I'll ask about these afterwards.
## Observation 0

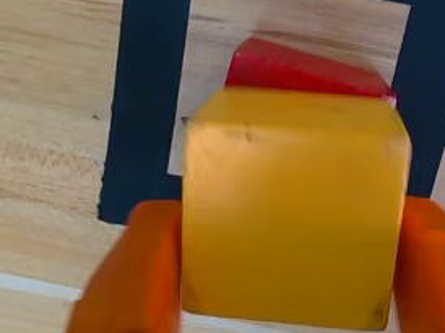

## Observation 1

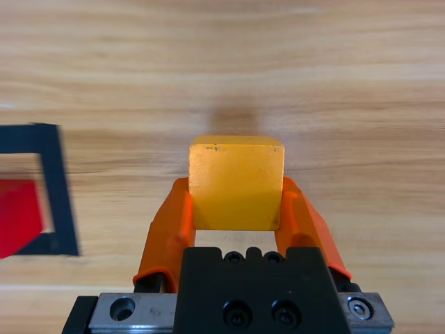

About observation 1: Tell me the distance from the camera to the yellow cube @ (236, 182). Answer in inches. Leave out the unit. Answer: 4.7
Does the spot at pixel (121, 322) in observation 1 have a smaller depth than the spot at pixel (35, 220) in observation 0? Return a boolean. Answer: True
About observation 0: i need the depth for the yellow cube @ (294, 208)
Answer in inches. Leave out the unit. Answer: 4.6
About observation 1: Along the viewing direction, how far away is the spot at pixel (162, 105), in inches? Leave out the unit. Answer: 7.0
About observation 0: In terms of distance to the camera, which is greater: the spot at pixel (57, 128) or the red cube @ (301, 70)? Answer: spot at pixel (57, 128)
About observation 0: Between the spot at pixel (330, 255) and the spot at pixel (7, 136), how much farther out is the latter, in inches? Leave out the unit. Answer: 3.5
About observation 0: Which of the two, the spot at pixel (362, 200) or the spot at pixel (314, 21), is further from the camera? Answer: spot at pixel (314, 21)
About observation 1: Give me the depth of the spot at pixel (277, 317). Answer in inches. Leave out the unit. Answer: 2.5
